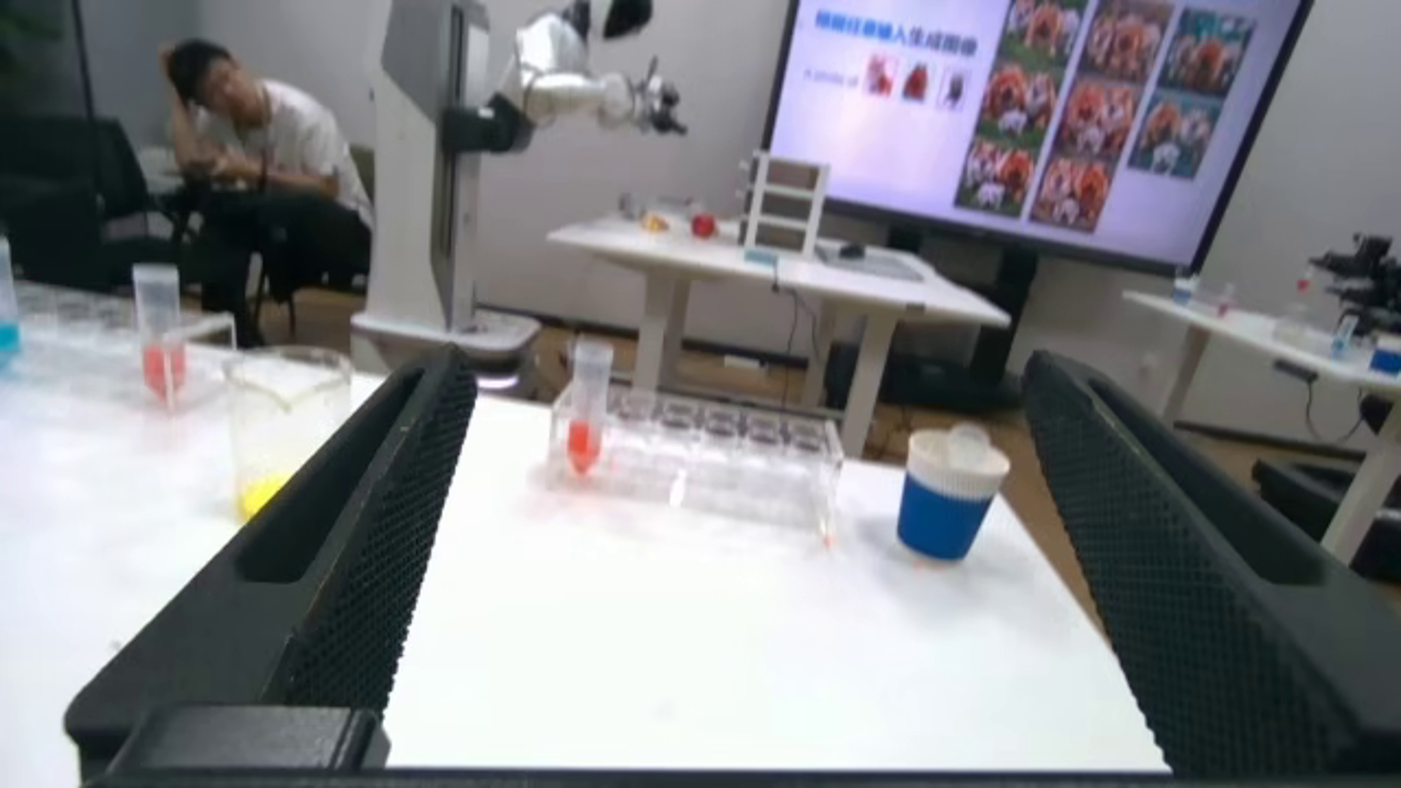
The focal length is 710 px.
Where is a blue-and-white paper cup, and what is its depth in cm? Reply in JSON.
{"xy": [955, 471], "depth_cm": 54.6}
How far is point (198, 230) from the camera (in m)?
2.37
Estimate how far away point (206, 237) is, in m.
2.32
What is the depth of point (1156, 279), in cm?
329.6
